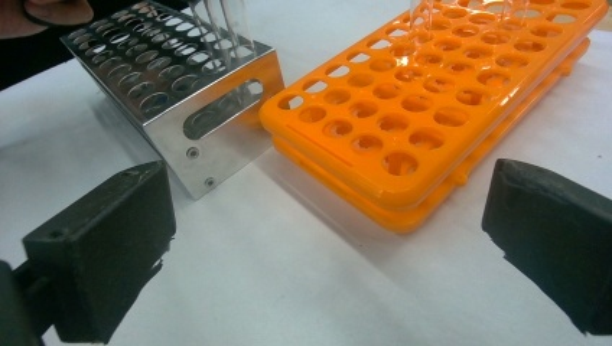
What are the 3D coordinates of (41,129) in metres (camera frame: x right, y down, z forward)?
(-0.295, -0.049, 0.348)

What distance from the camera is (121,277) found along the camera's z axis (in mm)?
65

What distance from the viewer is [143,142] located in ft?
0.974

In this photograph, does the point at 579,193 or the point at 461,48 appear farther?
the point at 461,48

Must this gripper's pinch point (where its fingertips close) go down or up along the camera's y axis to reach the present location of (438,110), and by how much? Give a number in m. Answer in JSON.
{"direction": "up", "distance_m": 0.043}

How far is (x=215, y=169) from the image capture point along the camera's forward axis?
0.757 ft

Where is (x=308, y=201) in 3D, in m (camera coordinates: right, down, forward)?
(0.002, 0.019, 0.215)

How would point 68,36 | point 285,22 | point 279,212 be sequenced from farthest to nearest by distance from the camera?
point 285,22, point 68,36, point 279,212

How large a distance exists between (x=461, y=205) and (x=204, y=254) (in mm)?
164

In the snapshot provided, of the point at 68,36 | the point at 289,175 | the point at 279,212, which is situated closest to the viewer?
the point at 279,212

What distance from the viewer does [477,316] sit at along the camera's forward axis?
0.489ft

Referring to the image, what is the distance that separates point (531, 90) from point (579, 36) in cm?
6.2

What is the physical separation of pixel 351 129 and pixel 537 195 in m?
0.126

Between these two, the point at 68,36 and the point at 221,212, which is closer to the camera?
the point at 221,212

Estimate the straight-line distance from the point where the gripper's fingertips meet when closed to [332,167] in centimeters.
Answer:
6.1

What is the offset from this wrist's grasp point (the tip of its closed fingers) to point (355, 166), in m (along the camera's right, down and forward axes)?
(0.017, -0.010, 0.050)

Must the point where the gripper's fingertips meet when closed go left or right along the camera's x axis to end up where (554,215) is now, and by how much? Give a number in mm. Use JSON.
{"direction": "right", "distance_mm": 42}

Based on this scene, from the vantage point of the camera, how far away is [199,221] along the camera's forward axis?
220mm

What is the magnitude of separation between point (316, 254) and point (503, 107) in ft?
0.442

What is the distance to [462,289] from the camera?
0.159m

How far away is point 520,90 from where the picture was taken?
0.181 meters

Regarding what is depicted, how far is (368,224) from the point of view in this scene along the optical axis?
19.5 cm

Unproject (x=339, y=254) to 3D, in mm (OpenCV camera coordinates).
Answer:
(20, 48, 184)

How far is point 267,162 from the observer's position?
248mm

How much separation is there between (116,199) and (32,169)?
32.3cm

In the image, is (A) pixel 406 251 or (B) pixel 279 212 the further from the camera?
(B) pixel 279 212

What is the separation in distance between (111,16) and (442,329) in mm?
406
